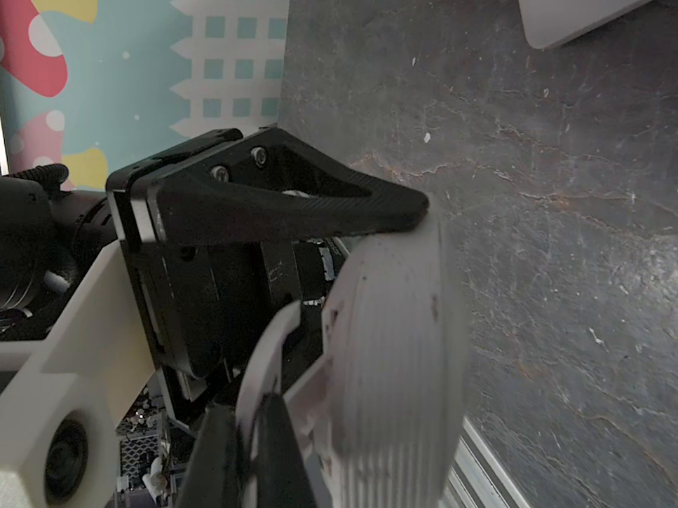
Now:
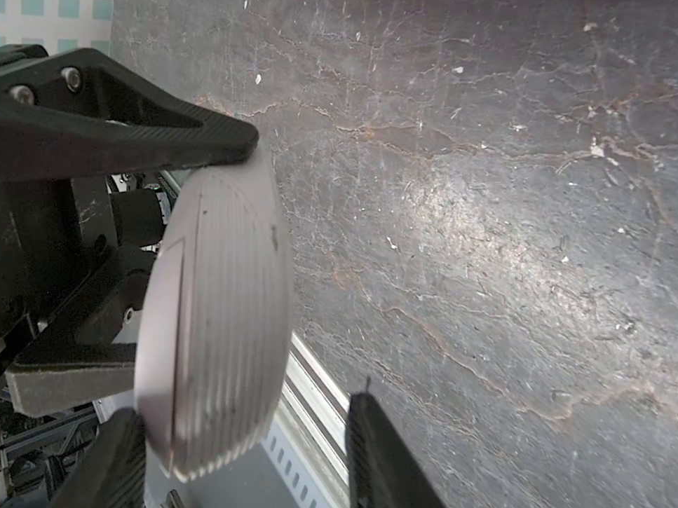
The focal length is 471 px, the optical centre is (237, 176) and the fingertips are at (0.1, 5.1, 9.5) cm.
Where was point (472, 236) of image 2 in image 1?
out of view
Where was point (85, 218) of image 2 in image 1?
[273, 277]
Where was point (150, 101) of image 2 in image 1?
[324, 173]
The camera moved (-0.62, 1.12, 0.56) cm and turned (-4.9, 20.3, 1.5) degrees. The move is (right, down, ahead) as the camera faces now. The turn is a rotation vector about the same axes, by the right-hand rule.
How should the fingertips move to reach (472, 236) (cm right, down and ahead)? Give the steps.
In image 1: out of view, so can't triangulate
Depth ≈ 24.8 cm
Right of the camera ≈ 12.4 cm
Down from the camera ≈ 2.9 cm
From the fingertips = (right, down, depth) - fingertips = (12.4, 2.9, 24.8) - (0.1, 5.1, 9.5) = (12.3, -2.2, 15.3) cm
If I closed now, would that point be between the fingertips? no
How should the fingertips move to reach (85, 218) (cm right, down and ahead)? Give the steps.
In image 1: (273, 277)
Lens distortion: small, but non-square pixels can throw off triangulation
Depth ≈ 17.9 cm
Right of the camera = (x - centre x) × depth / focal length = (85 - 237) × 17.9 / 471 = -5.8 cm
Down from the camera = (y - centre y) × depth / focal length = (218 - 176) × 17.9 / 471 = 1.6 cm
From the fingertips = (right, down, depth) - fingertips = (-5.8, 1.6, 17.9) - (0.1, 5.1, 9.5) = (-5.9, -3.5, 8.4) cm
If I closed now, would that point be between the fingertips? no
